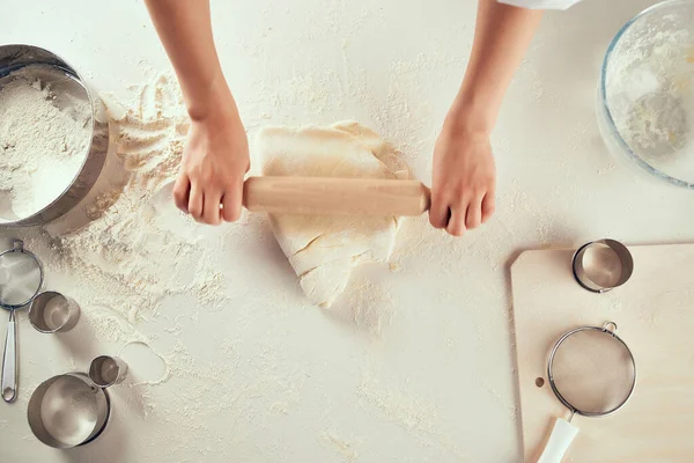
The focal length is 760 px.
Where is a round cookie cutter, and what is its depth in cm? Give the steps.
Position in the image: (603, 265)
Edge pixels: (573, 270), (633, 261)
Size in pixels = √((633 − 573)² + (270 − 261)²) = 61 px
True size ≈ 8.2 cm
Depth = focal length × true size ÷ size in pixels = 760 × 8.2 ÷ 61 = 102.2 cm
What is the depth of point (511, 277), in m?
1.03
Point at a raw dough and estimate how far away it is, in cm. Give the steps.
Position in the image: (322, 233)
Edge pixels: (326, 129), (336, 298)
Size in pixels = √((336 − 326)² + (298 − 129)²) = 169 px
True size ≈ 22.5 cm
Depth = focal length × true size ÷ size in pixels = 760 × 22.5 ÷ 169 = 101.2 cm
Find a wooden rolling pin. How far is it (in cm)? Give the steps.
Position in the image: (336, 196)
Edge pixels: (243, 193), (430, 198)
Size in pixels = √((430 − 243)² + (198 − 193)²) = 187 px
True size ≈ 23.3 cm
Depth = focal length × true size ÷ size in pixels = 760 × 23.3 ÷ 187 = 94.7 cm
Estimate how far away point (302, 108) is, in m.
1.09
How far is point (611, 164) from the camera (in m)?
1.06
